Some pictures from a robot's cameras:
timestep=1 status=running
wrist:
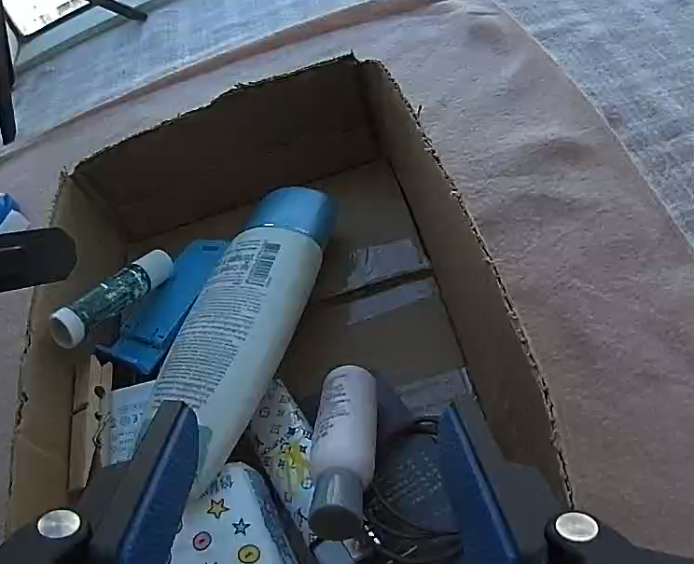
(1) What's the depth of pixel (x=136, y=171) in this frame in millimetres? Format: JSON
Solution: {"result_mm": 281}
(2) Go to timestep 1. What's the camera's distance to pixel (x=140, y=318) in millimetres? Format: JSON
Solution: {"result_mm": 258}
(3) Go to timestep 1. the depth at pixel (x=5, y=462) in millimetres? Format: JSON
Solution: {"result_mm": 250}
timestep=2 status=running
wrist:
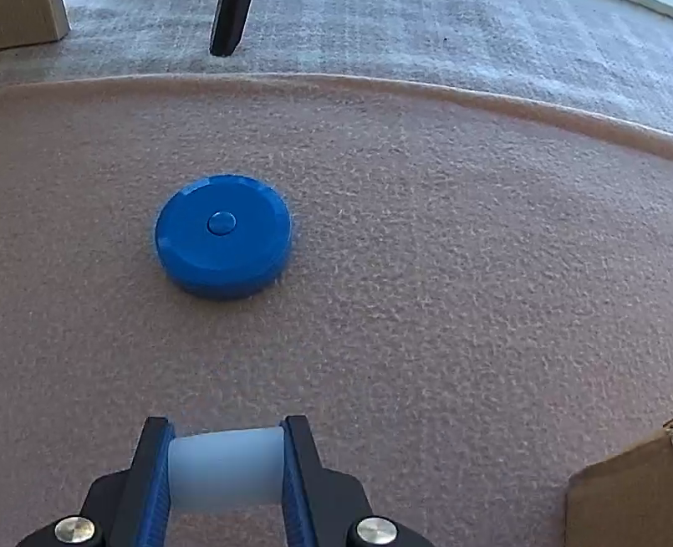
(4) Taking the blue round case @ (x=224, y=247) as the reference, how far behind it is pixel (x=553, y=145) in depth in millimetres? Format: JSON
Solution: {"result_mm": 55}
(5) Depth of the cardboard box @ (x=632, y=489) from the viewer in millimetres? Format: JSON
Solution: {"result_mm": 110}
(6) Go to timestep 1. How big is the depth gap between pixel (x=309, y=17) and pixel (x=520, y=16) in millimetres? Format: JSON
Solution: {"result_mm": 70}
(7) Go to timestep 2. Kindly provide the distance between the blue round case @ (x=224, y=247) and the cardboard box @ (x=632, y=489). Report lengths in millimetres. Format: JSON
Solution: {"result_mm": 150}
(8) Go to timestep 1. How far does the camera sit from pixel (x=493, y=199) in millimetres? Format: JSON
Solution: {"result_mm": 270}
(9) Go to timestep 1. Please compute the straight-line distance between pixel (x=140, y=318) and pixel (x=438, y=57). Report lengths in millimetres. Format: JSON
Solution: {"result_mm": 245}
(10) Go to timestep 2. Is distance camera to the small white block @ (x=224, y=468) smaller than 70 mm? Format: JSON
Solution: {"result": false}
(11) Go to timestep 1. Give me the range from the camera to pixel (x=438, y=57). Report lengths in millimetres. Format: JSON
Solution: {"result_mm": 352}
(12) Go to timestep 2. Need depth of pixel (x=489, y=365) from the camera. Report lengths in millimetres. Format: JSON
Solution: {"result_mm": 173}
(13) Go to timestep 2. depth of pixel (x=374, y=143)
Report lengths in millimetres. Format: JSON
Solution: {"result_mm": 223}
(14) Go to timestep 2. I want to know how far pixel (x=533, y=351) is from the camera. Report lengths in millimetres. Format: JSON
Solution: {"result_mm": 177}
